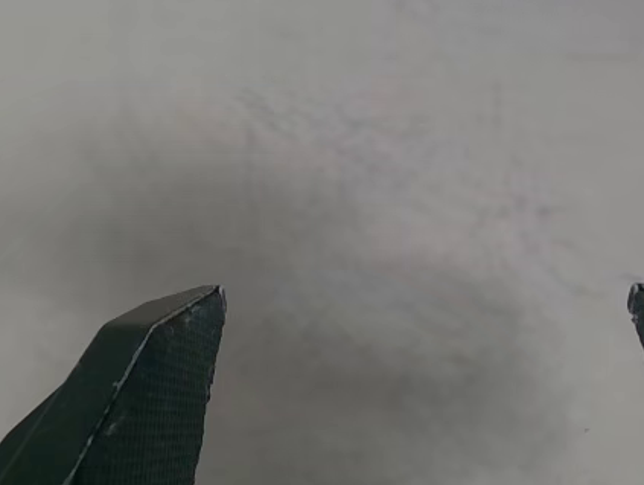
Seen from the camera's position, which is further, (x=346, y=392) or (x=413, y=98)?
(x=413, y=98)

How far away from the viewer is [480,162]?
6.94 inches

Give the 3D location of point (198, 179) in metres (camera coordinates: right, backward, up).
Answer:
(-0.033, -0.165, 0.017)

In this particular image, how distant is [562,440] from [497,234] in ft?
0.187

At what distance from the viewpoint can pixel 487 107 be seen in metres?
0.188

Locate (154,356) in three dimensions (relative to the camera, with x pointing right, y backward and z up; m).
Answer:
(-0.020, -0.075, -0.014)

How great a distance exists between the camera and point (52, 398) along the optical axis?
67mm

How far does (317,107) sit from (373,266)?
2.20 inches

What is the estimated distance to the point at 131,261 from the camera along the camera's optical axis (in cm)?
15.0

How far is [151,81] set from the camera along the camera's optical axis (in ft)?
0.592

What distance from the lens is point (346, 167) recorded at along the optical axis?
0.561ft

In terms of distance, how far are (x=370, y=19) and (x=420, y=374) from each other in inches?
4.93

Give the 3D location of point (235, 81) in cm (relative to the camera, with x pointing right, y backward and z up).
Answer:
(-2.6, -18.4, 4.8)

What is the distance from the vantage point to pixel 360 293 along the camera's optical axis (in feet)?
0.491

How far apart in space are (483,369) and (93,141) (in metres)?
0.119

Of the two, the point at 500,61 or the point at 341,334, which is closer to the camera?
the point at 341,334

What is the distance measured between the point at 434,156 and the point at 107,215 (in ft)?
0.300

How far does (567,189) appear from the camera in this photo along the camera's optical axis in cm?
17.3

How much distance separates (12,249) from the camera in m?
0.149

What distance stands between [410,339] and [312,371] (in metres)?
0.025
